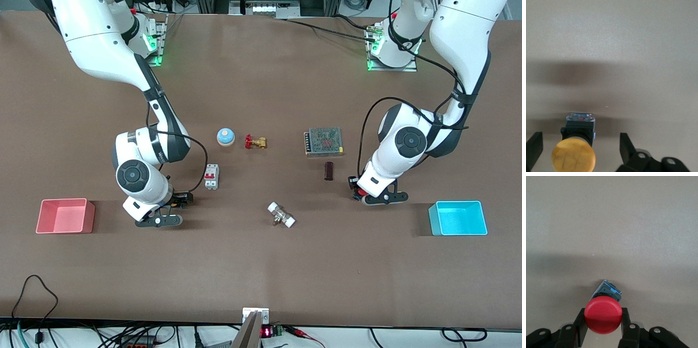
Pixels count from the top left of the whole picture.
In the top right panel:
[request] gap between jaw tips and the yellow button at (573, 155)?
[reply] Approximately 5 centimetres
